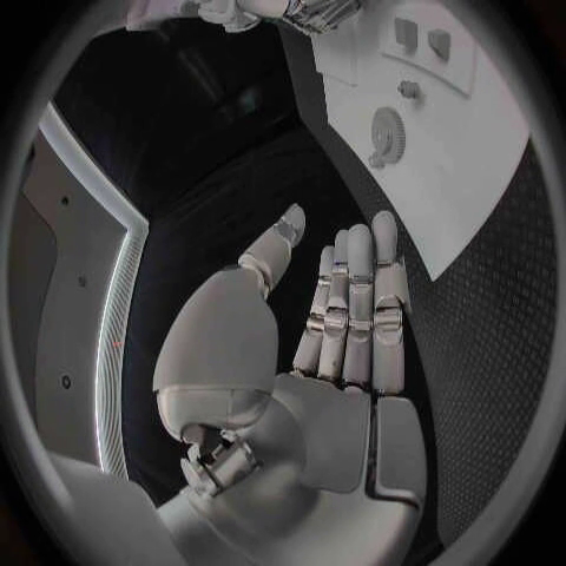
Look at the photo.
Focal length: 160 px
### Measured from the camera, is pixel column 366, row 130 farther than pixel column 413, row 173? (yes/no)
Yes

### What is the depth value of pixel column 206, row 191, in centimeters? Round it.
175 cm

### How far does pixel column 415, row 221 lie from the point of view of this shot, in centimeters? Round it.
16 cm

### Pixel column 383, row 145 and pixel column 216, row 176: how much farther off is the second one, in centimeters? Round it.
170 cm

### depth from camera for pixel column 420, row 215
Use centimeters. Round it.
15 cm

